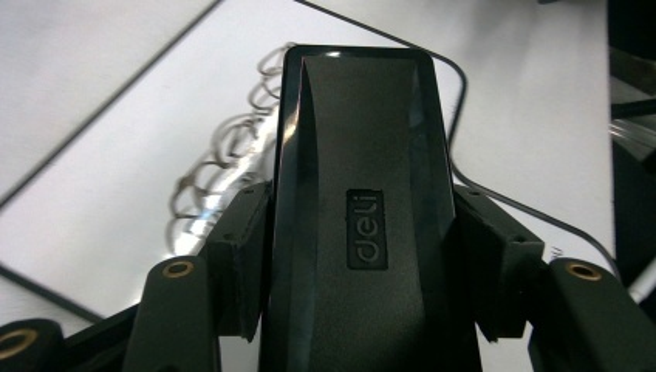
**Along the viewing direction, how far away is point (107, 75)? Report lengths in millimeters. Return JSON.**
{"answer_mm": 172}

**As seen in the photo, which lies farther from the camera: point (477, 347) or point (90, 22)? Return JSON.**
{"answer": "point (90, 22)"}

**I want to know how far point (200, 310) is from the camera. Report lengths in millimeters. Return JSON.**
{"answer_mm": 53}

**Point (214, 25) — depth? Report lengths in millimeters. Return JSON.**
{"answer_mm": 194}

**Distance from point (214, 25) to point (107, 75)? Report lengths in millimeters. Return JSON.**
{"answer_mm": 64}

**How far away from the viewer does point (240, 275) sit? Report lengths in millimeters. Return JSON.**
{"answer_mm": 65}

**In three-dimensional space, how far apart are point (282, 267) and point (240, 275)? Report lengths in millimeters. Return JSON.**
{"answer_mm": 11}

**Report the depth value at point (282, 267). Report lengths in millimeters. Return JSON.**
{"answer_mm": 73}

